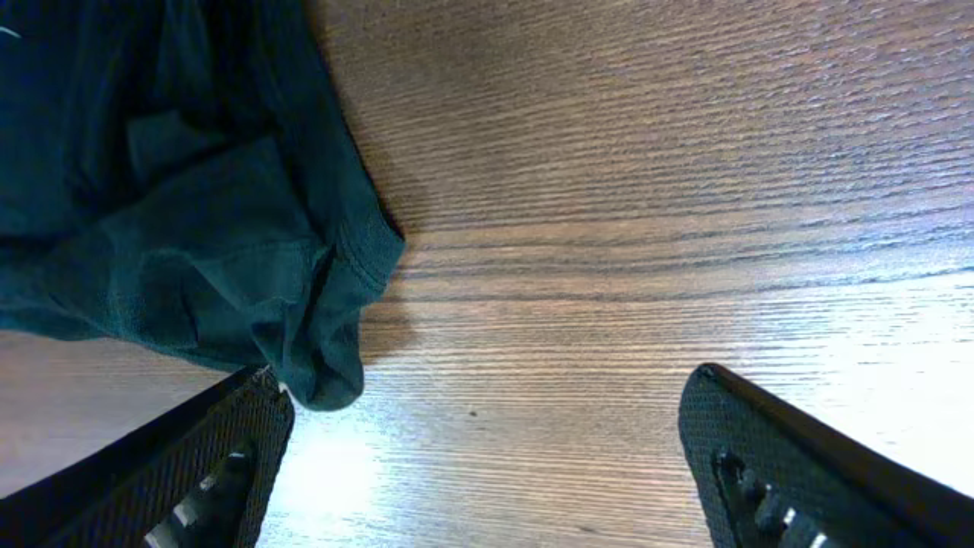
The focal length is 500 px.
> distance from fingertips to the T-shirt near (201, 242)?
Approximately 13.5 cm.
